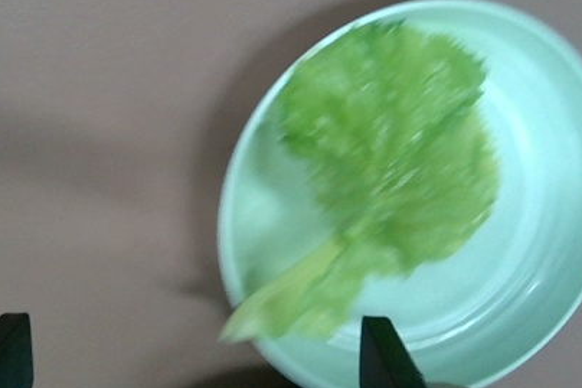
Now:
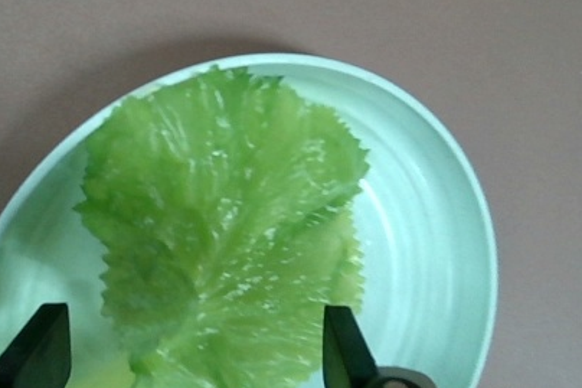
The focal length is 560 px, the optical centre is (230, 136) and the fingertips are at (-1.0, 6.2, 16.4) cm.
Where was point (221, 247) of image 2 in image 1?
[381, 153]
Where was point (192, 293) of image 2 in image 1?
[367, 189]
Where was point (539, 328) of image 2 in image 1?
out of view
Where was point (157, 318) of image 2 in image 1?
[348, 205]
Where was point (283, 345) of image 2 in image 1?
[440, 220]
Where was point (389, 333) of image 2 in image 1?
[530, 202]
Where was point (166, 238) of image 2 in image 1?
[343, 152]
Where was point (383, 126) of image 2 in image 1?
[494, 37]
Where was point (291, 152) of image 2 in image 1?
[421, 74]
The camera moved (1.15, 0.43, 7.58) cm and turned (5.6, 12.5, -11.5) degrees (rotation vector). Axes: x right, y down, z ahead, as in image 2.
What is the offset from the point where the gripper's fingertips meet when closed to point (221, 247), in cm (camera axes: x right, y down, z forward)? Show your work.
Match in image 1: (381, 153)
Lens distortion: small, but the shift is too small to rely on once the turn is undone
Depth by eye: about 17.4 cm
Right of the camera = (x - centre x) * depth / focal length = (221 - 230) * 17.4 / 560 = -0.3 cm
Down from the camera = (y - centre y) * depth / focal length = (247 - 136) * 17.4 / 560 = 3.4 cm
From the fingertips = (right, down, depth) - fingertips = (-0.3, 3.4, 17.4) - (-1.0, 6.2, 16.4) = (0.7, -2.8, 1.0) cm
If I closed now, would that point be between the fingertips? no
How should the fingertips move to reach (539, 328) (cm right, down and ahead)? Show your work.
Match in image 1: out of view, so can't triangulate
Depth by eye: about 27.4 cm
Right of the camera: about 15.3 cm
Down from the camera: about 9.5 cm
From the fingertips = (right, down, depth) - fingertips = (15.3, 9.5, 27.4) - (-1.0, 6.2, 16.4) = (16.3, 3.3, 11.0) cm
If I closed now, would that point be between the fingertips? no
